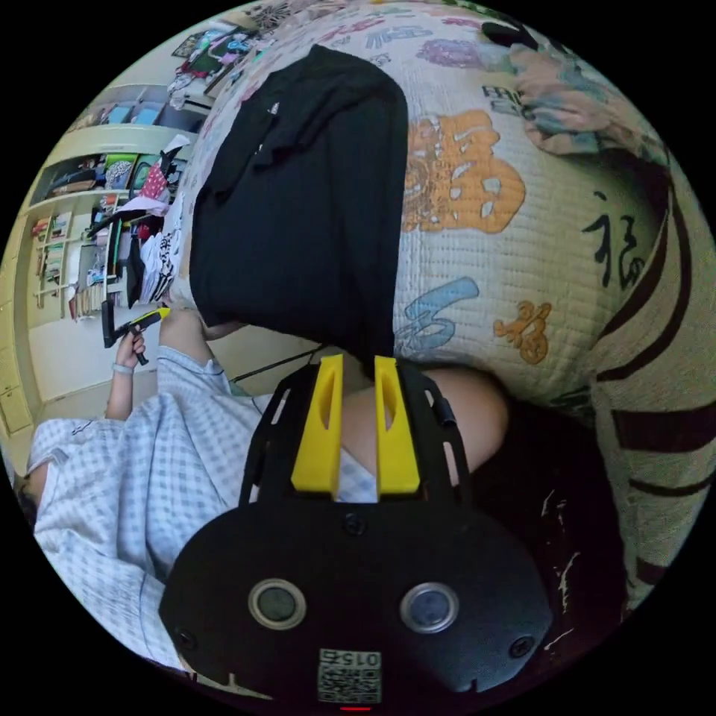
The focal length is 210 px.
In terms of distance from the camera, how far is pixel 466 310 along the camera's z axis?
166mm

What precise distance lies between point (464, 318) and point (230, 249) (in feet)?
1.376

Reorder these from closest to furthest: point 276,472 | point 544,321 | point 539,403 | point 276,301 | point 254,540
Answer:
point 254,540 → point 276,472 → point 544,321 → point 539,403 → point 276,301

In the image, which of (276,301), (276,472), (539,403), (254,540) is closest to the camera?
(254,540)

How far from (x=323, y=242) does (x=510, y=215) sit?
0.684 ft

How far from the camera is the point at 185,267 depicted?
475 millimetres

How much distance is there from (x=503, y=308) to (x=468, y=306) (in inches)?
1.24

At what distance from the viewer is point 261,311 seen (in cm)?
33.9

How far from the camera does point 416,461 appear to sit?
0.066 m

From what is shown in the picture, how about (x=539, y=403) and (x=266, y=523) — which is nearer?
(x=266, y=523)

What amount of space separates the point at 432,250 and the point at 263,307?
27.9 cm

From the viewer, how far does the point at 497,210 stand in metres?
0.131

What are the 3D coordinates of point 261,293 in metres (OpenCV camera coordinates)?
(-0.161, -0.117, 0.314)

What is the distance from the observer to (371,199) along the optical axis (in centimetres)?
18.8

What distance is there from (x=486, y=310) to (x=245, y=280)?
36.9cm

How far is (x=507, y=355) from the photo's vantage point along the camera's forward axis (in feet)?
0.533

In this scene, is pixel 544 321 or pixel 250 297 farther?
pixel 250 297

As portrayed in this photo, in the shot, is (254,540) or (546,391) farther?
(546,391)

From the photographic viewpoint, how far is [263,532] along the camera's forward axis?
1.61 inches

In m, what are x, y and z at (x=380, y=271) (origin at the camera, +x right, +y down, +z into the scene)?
(0.022, -0.096, 0.203)

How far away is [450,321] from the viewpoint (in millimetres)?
177

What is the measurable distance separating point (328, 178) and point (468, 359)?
0.897 ft

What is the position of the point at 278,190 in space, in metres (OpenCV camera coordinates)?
(-0.123, -0.266, 0.243)
